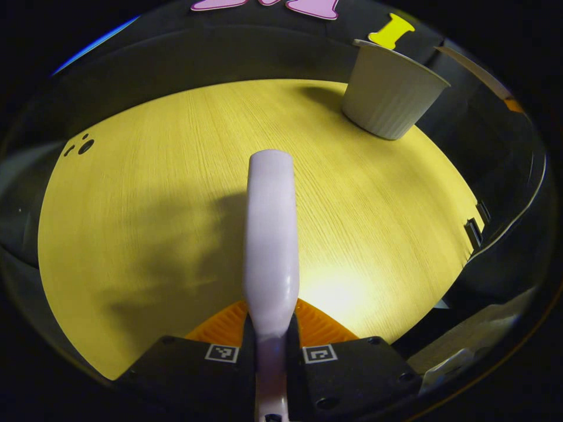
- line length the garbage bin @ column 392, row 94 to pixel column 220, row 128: 33.3 cm.
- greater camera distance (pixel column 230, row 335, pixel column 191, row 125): Pixel column 191, row 125.
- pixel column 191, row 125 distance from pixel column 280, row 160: 25.4 cm.
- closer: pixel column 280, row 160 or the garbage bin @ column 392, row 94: Pixel column 280, row 160.
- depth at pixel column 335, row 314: 18.6 cm.
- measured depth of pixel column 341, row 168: 28.9 cm.
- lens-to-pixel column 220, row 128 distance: 28.9 cm.
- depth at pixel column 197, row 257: 19.0 cm.
